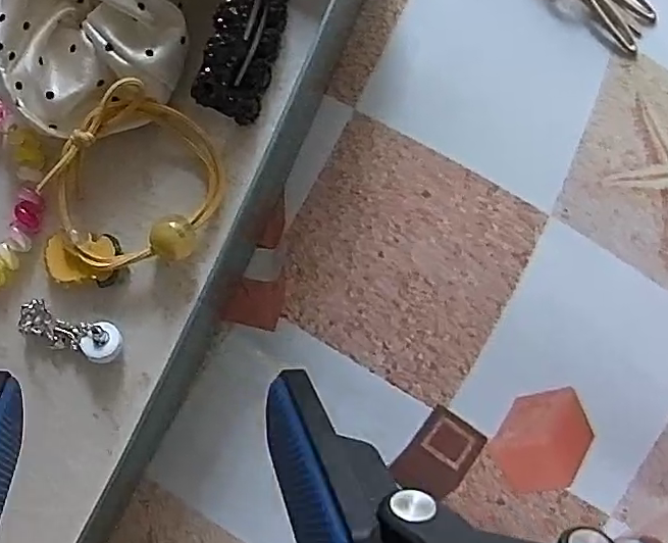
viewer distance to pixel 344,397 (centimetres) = 17.8
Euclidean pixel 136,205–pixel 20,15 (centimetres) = 6.8
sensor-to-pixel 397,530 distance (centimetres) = 8.1
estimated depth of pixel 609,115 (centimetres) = 17.7
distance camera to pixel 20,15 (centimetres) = 15.7
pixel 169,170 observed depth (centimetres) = 18.1
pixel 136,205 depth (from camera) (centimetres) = 18.1
